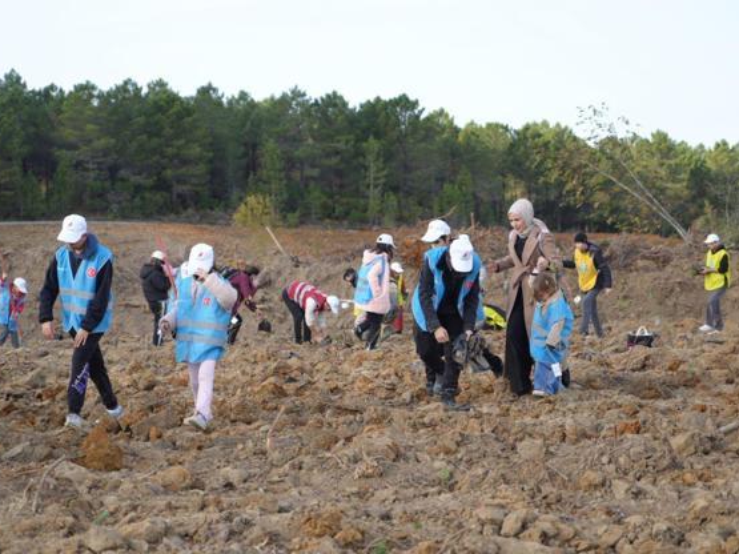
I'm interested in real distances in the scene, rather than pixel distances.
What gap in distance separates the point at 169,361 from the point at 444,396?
16.7ft

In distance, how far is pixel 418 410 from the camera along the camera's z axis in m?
9.00

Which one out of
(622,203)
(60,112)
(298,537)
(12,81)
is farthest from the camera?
(12,81)

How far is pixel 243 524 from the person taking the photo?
557 centimetres

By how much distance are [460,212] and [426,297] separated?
1599 inches

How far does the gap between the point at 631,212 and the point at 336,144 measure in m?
18.2

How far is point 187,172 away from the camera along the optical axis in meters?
47.5

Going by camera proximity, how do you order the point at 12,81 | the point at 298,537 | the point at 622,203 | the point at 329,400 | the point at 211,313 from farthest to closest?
1. the point at 12,81
2. the point at 622,203
3. the point at 329,400
4. the point at 211,313
5. the point at 298,537

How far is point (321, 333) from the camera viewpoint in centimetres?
1760

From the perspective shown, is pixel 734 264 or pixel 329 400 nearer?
pixel 329 400

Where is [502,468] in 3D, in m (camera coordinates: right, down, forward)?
(0.84, 1.21, 7.09)

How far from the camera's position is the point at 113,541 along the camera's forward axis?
5.16 m

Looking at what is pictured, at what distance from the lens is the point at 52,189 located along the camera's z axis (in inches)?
1706

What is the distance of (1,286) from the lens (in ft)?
60.2

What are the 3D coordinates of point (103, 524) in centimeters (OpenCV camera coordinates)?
(-139, 129, 580)

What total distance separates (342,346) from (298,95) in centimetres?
4253

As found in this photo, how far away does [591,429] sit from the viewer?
8.19m

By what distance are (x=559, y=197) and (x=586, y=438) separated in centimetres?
5608

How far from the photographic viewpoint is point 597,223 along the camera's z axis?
198ft

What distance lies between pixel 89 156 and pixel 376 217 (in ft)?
41.2

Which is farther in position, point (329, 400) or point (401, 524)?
point (329, 400)

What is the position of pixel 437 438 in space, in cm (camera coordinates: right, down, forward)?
(48, 114, 787)

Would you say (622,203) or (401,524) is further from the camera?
(622,203)
